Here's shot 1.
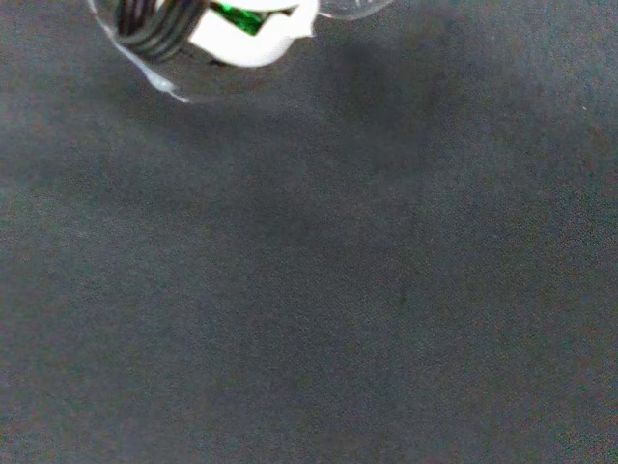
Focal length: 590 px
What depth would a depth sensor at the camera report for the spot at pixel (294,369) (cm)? About 15.2 cm.
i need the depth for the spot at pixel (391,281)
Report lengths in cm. About 16.2 cm.
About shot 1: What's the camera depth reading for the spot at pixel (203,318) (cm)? About 15.4 cm.
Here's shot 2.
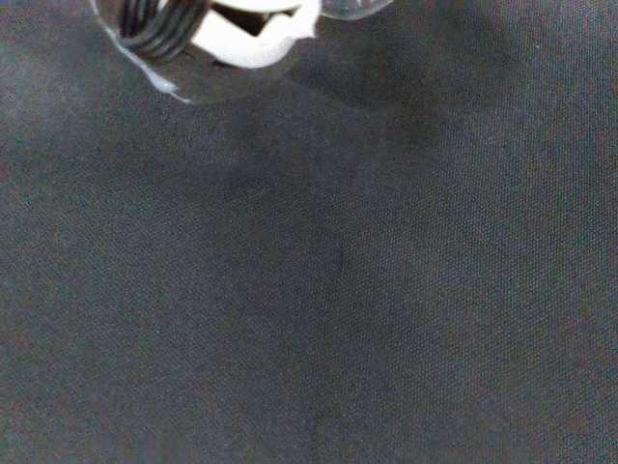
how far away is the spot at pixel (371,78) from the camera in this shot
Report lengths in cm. About 16.0 cm.
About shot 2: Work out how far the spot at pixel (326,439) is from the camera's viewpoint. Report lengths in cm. About 12.8 cm.
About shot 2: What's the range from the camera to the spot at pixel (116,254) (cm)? About 13.9 cm.
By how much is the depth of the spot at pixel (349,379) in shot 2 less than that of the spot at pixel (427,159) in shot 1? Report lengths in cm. 4.1 cm.
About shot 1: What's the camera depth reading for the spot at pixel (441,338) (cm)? About 15.8 cm.
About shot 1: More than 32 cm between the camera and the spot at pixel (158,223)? No.
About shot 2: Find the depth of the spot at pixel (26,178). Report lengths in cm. About 14.4 cm.
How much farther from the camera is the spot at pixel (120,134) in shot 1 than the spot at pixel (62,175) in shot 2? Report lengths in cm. 2.2 cm.
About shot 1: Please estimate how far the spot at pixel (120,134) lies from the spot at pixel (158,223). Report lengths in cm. About 2.9 cm.
